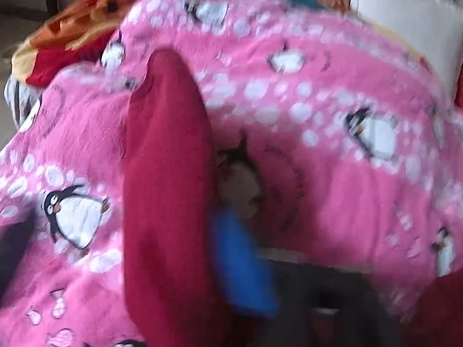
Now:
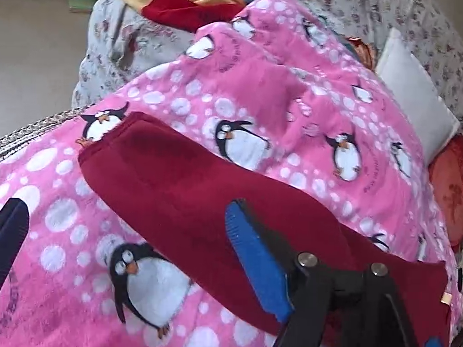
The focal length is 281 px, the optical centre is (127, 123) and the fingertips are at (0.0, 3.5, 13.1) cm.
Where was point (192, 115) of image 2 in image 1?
[28, 194]
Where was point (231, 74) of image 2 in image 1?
[53, 135]
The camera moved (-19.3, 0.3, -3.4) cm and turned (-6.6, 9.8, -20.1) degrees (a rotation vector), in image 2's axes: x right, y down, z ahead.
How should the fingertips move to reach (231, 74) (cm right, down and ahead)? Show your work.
Match in image 1: (53, 135)
Lens distortion: small
With the camera's turn undone = (53, 135) rotated by (6.6, -9.8, 20.1) degrees = (5, 66)
Shift in x = 5 − 231 = -226 px
Pixels from centre = 5 − 127 = -122 px
Depth = (focal length × move right − pixels from centre × move ahead) / shift = (281 × (-19.3) − (-122) × (-3.4)) / (-226) = (-5423.3 − 414.8) / (-226) = -5838.1 / (-226) = 25.8 cm
Right of the camera ≈ 10.1 cm
Down from the camera ≈ -4.8 cm
Offset = (right, down, depth) − fingertips = (10.1, -4.8, 25.8) − (0.0, 3.5, 13.1) = (10.1, -8.3, 12.7) cm
Between the fingers? no
